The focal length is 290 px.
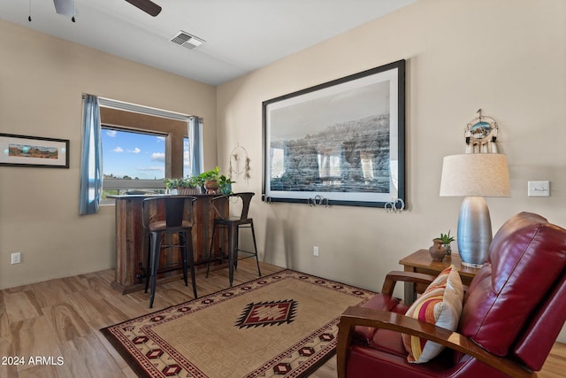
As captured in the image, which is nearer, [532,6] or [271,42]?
[532,6]

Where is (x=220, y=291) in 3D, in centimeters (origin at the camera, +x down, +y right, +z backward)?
(110, -67, -312)

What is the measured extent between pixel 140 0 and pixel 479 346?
2.79m

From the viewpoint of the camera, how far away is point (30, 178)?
3361 mm

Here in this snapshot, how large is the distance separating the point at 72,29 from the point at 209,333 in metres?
3.62

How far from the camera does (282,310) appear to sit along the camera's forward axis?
2666 mm

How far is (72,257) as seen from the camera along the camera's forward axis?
12.0 feet

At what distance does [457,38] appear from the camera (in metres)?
2.55

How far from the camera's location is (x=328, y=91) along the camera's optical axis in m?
3.47

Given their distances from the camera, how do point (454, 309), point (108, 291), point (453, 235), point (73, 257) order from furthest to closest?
point (73, 257) → point (108, 291) → point (453, 235) → point (454, 309)

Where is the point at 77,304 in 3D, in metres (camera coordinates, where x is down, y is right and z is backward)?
(1.10, -1.96, -2.77)

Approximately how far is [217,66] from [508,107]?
11.9 feet

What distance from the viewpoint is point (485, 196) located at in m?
1.88

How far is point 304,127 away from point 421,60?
4.87 feet

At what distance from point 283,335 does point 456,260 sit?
143 cm

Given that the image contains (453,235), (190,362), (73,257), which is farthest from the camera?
(73,257)

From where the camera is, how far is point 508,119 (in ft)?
7.57

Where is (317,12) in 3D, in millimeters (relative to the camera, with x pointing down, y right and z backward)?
(-1809, 350, -2984)

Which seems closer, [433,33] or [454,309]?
[454,309]

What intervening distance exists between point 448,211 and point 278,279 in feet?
6.60

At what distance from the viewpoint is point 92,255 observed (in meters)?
3.84

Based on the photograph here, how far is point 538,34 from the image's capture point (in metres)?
2.19

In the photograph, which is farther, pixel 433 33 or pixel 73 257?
pixel 73 257
